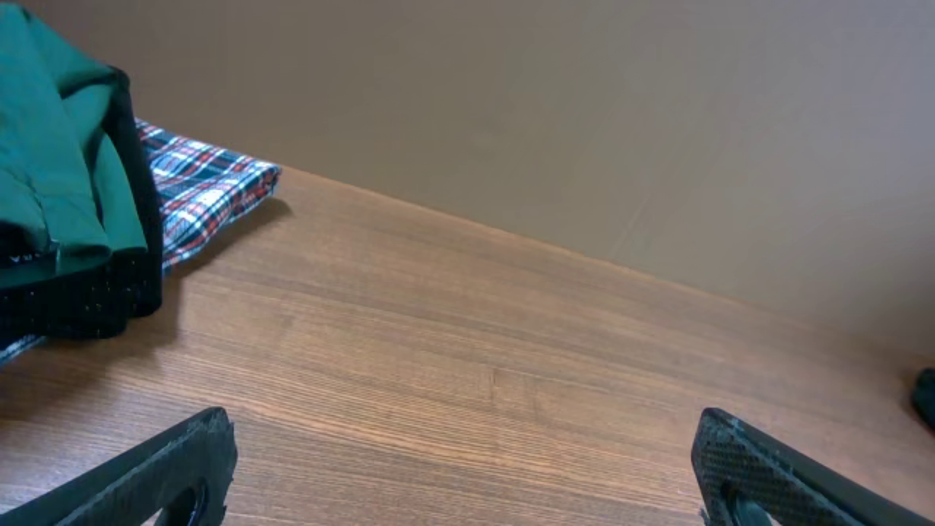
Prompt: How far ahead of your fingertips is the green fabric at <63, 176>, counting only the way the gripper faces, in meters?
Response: 0.188

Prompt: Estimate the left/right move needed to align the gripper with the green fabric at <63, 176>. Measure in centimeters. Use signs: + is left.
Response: +22.8

